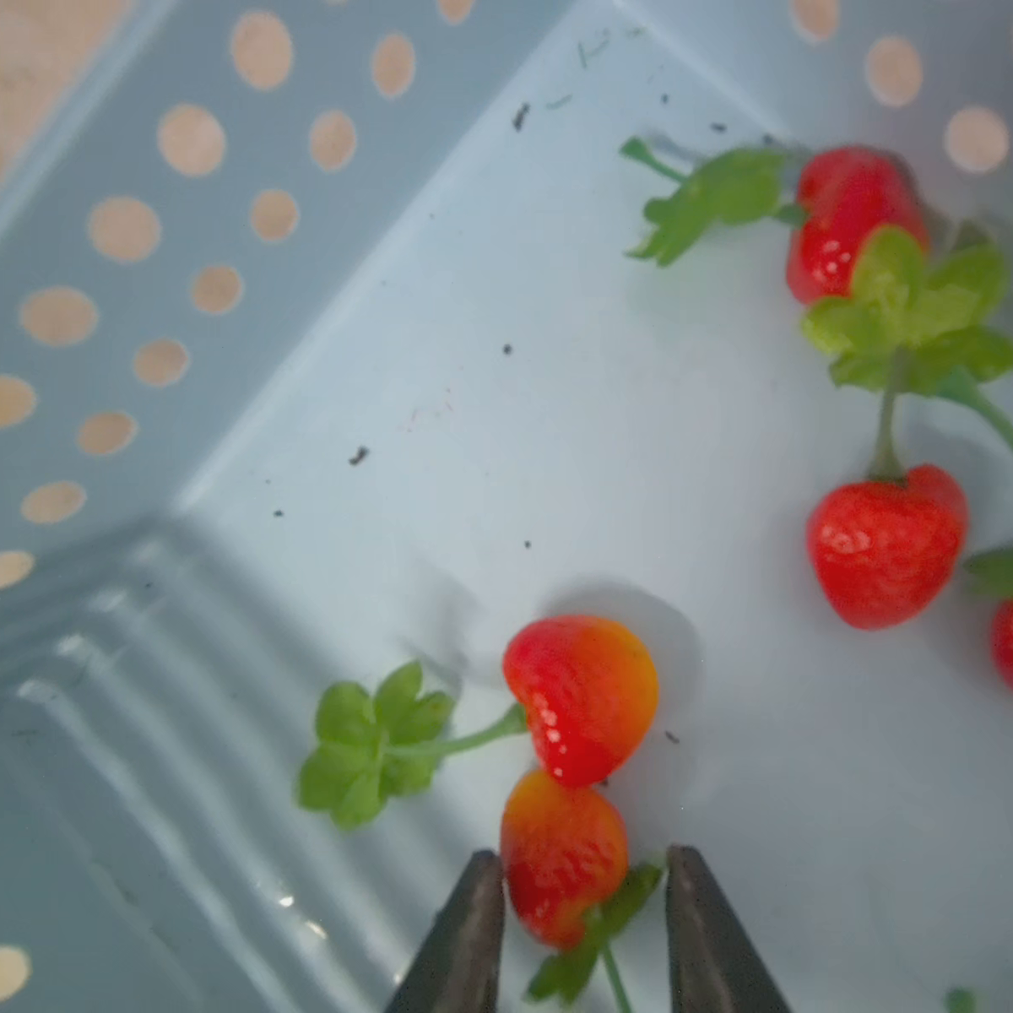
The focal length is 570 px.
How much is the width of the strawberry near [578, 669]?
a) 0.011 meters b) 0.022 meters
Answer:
b)
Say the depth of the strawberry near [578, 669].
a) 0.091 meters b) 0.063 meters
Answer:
a)
